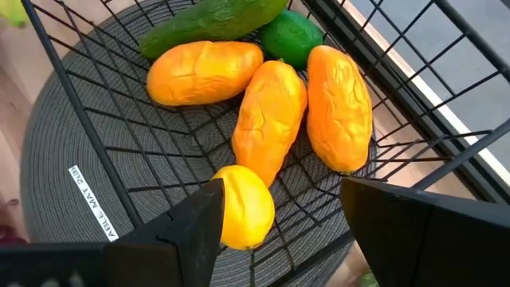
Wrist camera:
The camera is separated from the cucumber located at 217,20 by 23.7 cm.
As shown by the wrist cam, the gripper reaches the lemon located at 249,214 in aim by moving down.
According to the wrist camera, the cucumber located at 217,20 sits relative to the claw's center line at 7.9 cm up.
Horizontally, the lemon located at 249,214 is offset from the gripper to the left.
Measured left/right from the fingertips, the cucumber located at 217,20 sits 5.0 cm left.
